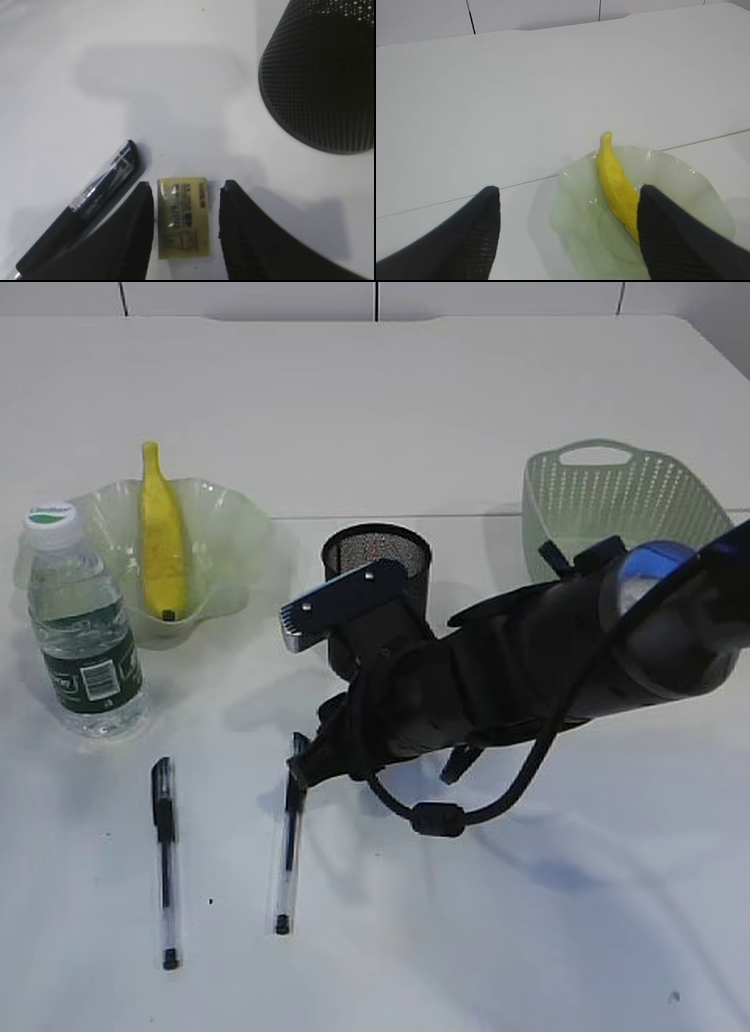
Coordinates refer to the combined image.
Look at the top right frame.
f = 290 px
> How much do the fingers need to go left or right to get in line with the banana at column 618, row 189?
0.072 metres to the right
> How far must you still advance to be level with the banana at column 618, row 189?
0.240 metres
> Operator question: is the plate at column 692, row 193 on the right of the gripper? Answer yes or no.
yes
> how far forward along the gripper's axis is the plate at column 692, row 193 relative to the finger tips
0.236 metres
